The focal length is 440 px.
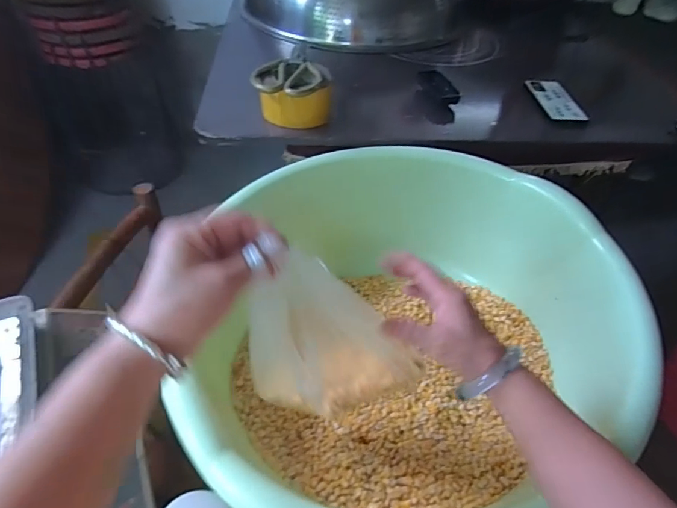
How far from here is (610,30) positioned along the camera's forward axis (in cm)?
151.9

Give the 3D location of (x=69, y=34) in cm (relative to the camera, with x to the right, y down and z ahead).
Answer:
(-70.7, -57.9, 126.7)

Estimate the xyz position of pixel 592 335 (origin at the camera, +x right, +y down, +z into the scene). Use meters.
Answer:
(0.345, 0.111, 0.567)

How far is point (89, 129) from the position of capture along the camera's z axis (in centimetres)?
157.7

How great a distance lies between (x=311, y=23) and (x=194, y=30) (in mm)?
714

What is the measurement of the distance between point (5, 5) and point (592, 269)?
1.624 m

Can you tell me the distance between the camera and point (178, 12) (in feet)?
5.201

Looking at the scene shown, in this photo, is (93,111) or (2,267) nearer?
(2,267)

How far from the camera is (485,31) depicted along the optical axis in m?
1.332

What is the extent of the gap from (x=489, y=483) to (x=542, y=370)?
21.0cm

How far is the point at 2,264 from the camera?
3.774 feet

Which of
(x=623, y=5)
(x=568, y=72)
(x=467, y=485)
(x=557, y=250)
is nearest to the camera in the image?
(x=467, y=485)

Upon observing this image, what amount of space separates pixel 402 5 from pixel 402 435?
38.07 inches

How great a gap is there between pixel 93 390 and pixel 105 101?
1592 mm

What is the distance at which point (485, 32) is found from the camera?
52.50 inches

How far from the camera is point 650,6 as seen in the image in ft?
4.503

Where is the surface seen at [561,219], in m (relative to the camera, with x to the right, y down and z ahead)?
(0.326, -0.048, 0.623)

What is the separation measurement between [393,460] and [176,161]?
1539mm

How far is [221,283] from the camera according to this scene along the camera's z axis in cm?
28.3

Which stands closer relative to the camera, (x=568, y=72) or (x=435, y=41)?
(x=435, y=41)

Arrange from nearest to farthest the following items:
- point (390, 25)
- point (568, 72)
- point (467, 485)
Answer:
point (467, 485) < point (390, 25) < point (568, 72)

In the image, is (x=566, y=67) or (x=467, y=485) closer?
(x=467, y=485)

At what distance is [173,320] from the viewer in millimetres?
261
